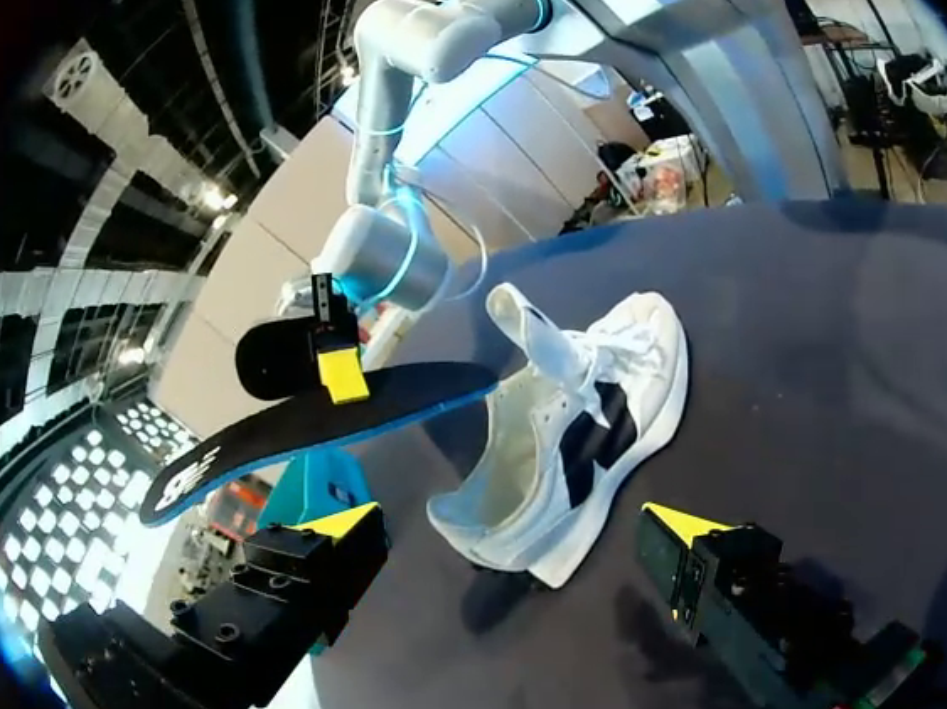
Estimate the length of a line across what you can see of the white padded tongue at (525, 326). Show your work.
Real span ≈ 9.2 cm
Edges: (491, 291), (580, 381)
Span in the image = √((580 − 491)² + (381 − 291)²) = 127 px
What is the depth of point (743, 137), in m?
0.457
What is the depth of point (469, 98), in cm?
147.3
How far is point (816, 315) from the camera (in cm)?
22.3
